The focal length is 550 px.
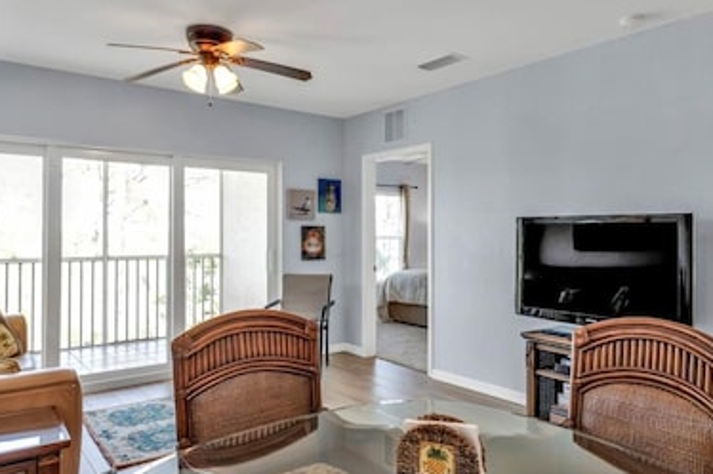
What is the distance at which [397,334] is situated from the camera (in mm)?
7146

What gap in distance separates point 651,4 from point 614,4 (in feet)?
0.67

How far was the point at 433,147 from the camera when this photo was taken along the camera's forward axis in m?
4.99

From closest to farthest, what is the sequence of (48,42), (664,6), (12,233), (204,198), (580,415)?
(580,415) → (664,6) → (48,42) → (12,233) → (204,198)

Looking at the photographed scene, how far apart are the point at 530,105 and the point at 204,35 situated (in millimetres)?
2409

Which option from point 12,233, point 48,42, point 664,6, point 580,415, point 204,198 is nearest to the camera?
point 580,415

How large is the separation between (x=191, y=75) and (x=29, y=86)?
1775 millimetres

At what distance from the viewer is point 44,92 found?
447 cm

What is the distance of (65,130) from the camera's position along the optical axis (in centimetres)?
458

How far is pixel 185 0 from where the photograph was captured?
305 centimetres

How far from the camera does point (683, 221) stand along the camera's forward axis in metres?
2.96

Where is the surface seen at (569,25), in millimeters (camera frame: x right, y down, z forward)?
(1344, -1334, 3327)

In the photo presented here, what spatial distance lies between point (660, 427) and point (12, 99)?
474 centimetres

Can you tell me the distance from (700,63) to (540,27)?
0.97 m

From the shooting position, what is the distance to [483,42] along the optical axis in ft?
12.0

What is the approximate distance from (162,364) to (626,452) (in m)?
4.24

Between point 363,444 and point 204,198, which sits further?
point 204,198

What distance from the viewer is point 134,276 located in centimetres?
512

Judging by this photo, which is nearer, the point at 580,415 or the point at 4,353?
the point at 580,415

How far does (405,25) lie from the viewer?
337 cm

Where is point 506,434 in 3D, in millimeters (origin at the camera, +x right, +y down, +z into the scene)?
(610, 796, 2228)

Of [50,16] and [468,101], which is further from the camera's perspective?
[468,101]

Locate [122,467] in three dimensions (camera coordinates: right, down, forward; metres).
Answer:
(-1.31, 1.29, 3.26)
